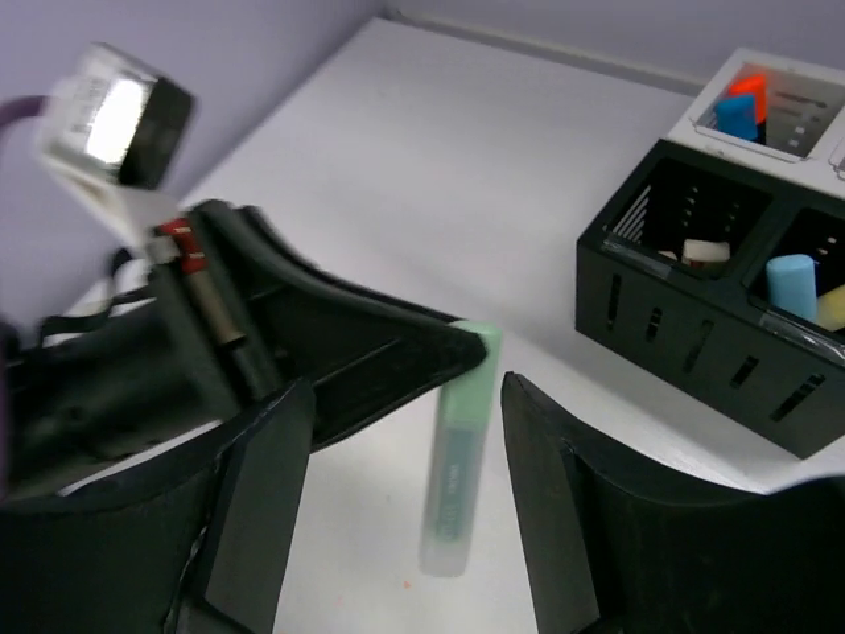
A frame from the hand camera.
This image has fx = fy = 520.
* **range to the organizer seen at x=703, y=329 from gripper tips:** 248 millimeters.
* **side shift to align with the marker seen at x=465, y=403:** 23 millimeters right.
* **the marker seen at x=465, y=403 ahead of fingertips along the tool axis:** 35 millimeters.
